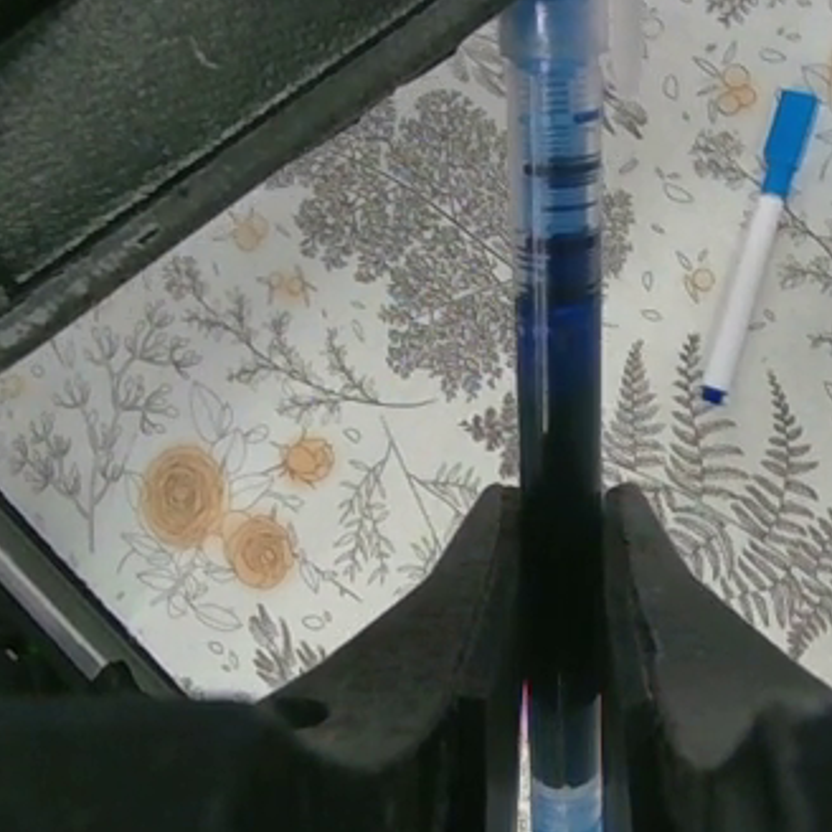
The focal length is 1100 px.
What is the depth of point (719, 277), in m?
0.377
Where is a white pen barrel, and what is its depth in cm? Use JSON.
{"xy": [757, 252], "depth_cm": 36.5}
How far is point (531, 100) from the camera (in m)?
0.121
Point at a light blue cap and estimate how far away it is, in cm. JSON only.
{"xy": [792, 105], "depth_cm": 36.3}
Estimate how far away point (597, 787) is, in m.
0.131
